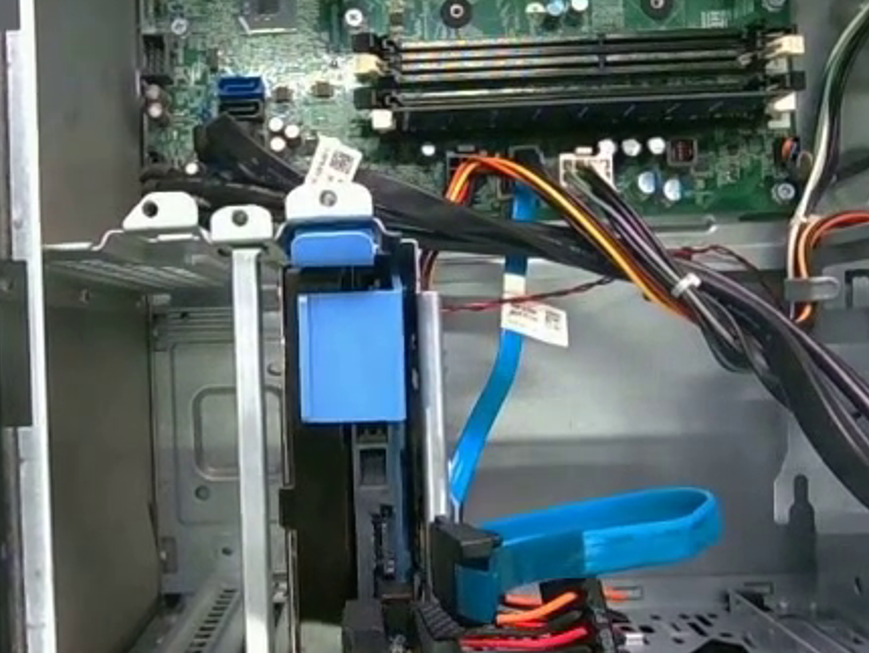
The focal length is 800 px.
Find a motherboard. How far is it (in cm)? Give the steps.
Location: (423, 1)
Endpoints: (144, 25), (791, 25)
Span in pixels = 791 - 144 = 647 px
Actual span ≈ 24.5 cm
Depth = focal length × actual span / span in pixels = 800 × 24.5 / 647 = 30.3 cm
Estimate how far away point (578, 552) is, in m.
0.181
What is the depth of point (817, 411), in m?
0.204
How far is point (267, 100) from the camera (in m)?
0.305
